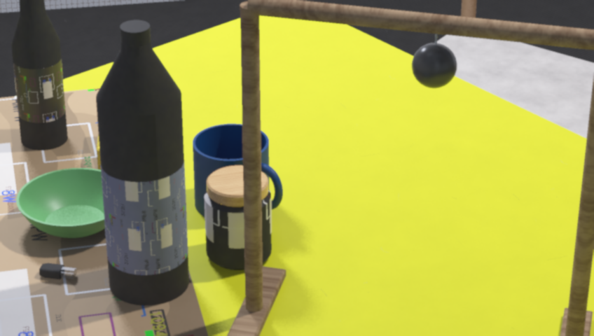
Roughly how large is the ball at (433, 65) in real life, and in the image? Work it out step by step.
Actual size ≈ 4.2 cm
Edge pixels: (418, 81), (450, 49)
Apparent size = sqrt((450 - 418)^2 + (81 - 49)^2) = 45 px
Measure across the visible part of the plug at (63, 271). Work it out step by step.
Actual size ≈ 4.2 cm
Edge pixels: (39, 269), (76, 273)
Apparent size = sqrt((76 - 39)^2 + (273 - 269)^2) = 37 px
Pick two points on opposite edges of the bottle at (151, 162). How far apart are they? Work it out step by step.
Actual size ≈ 8.6 cm
Edge pixels: (100, 164), (184, 161)
Apparent size = sqrt((184 - 100)^2 + (164 - 161)^2) = 84 px
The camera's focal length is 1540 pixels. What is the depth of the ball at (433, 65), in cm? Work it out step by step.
Distance from the camera = focal length * actual size / apparent size = 1540 * 4.2 / 45 = 143.7 cm
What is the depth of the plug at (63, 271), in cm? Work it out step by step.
Distance from the camera = focal length * actual size / apparent size = 1540 * 4.2 / 37 = 174.8 cm
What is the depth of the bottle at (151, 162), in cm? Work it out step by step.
Distance from the camera = focal length * actual size / apparent size = 1540 * 8.6 / 84 = 157.7 cm
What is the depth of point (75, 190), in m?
1.844
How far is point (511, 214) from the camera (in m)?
1.830
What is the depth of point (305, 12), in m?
1.448
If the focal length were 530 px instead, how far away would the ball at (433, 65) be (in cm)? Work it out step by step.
Distance from the camera = focal length * actual size / apparent size = 530 * 4.2 / 45 = 49.5 cm
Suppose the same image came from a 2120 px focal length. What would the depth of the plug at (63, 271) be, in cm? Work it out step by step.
Distance from the camera = focal length * actual size / apparent size = 2120 * 4.2 / 37 = 240.6 cm
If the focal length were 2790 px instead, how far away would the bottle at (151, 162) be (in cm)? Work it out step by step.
Distance from the camera = focal length * actual size / apparent size = 2790 * 8.6 / 84 = 285.6 cm
